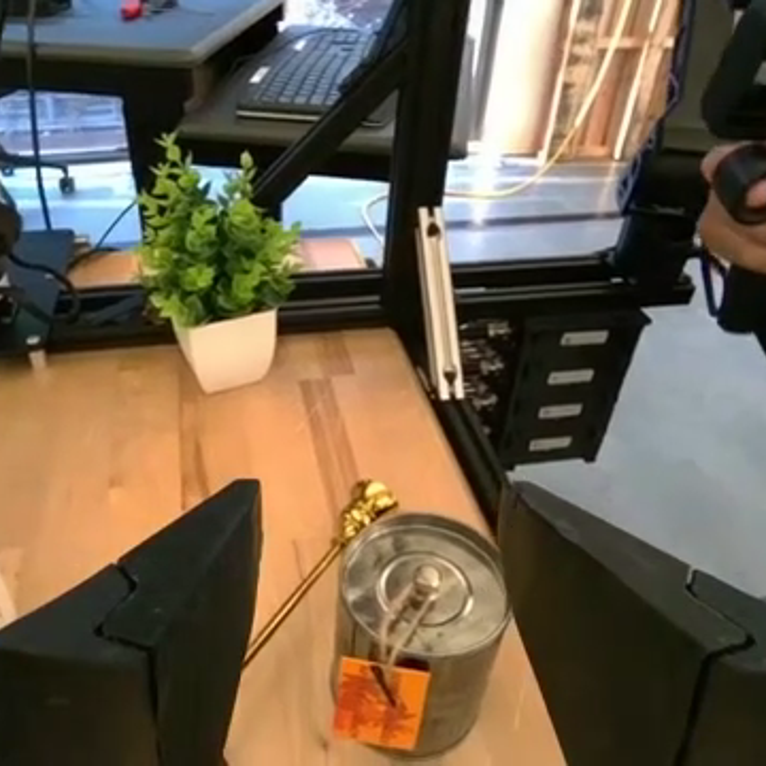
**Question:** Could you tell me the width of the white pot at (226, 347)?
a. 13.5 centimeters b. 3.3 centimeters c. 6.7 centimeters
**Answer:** c. 6.7 centimeters

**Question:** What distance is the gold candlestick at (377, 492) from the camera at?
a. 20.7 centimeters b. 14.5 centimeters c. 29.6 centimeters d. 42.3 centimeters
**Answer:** d. 42.3 centimeters

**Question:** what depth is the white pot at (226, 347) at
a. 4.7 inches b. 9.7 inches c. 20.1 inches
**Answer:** c. 20.1 inches

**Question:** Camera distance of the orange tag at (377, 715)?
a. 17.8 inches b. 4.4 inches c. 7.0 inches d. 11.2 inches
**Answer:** d. 11.2 inches

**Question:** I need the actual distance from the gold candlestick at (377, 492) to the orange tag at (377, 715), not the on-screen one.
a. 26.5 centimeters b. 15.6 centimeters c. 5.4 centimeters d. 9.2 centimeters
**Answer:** b. 15.6 centimeters

